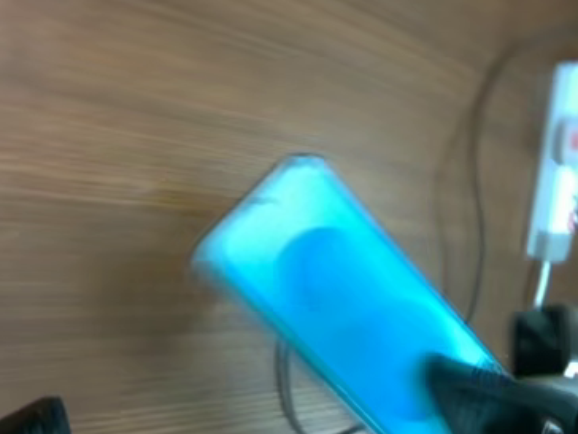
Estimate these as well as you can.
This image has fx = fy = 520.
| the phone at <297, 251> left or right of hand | left |
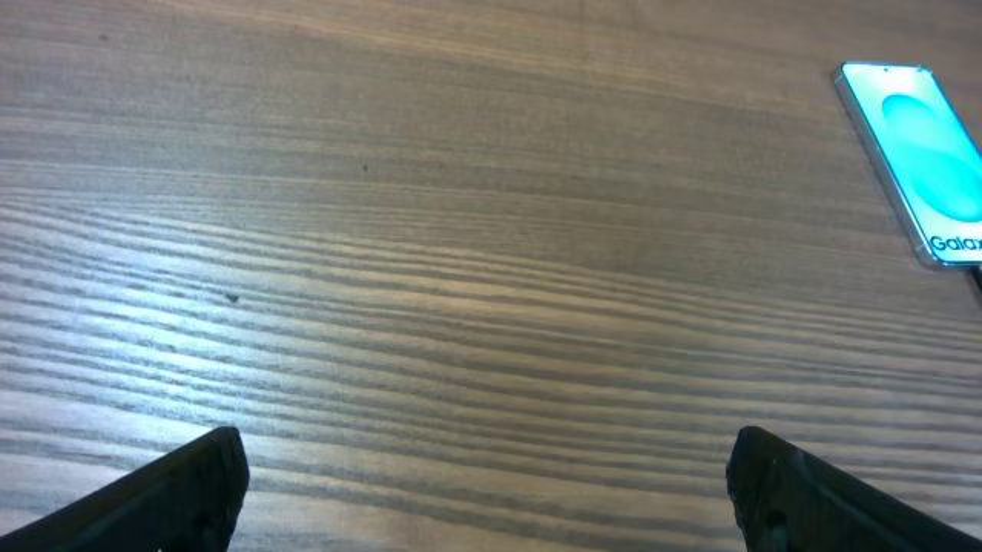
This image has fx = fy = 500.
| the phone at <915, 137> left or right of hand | right |
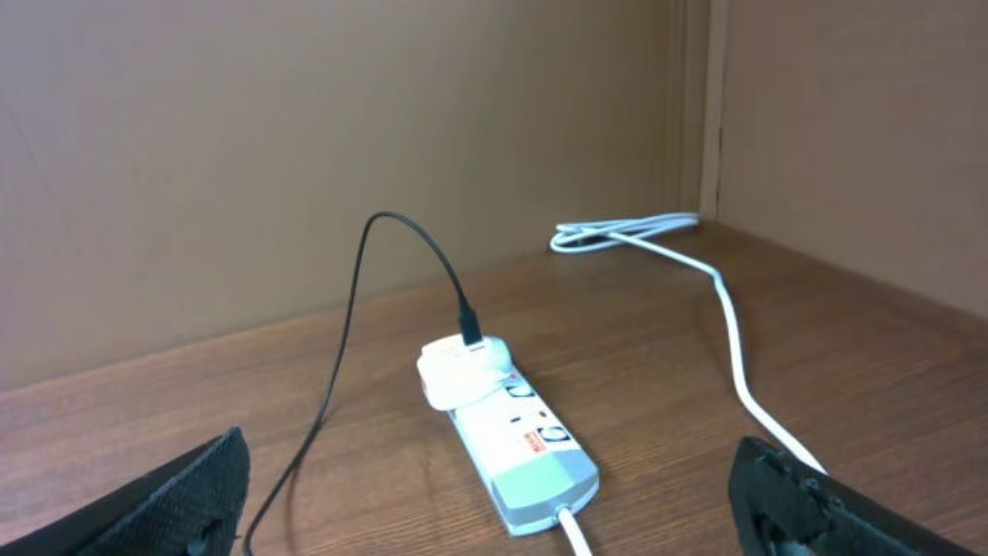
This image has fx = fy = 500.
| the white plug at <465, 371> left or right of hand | left |
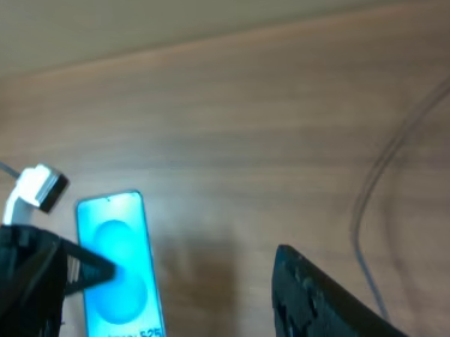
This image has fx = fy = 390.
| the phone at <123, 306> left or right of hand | left |
